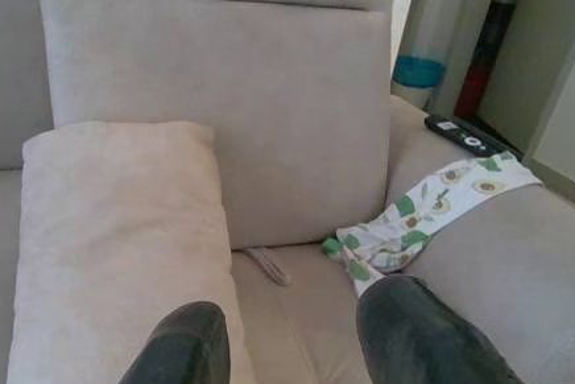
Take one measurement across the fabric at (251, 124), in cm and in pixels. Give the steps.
Actual size ≈ 55.5 cm
Edges: (56, 116), (387, 130)
Size in the image = sqrt((387 - 56)^2 + (130 - 116)^2) = 331 px
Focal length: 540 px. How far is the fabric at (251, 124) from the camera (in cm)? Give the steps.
Distance from the camera = focal length * actual size / size in the image = 540 * 55.5 / 331 = 90.5 cm
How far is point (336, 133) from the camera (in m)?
0.926
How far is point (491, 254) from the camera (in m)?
0.826
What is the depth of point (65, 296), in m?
0.593
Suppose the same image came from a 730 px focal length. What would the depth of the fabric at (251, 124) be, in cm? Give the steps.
Distance from the camera = focal length * actual size / size in the image = 730 * 55.5 / 331 = 122.4 cm
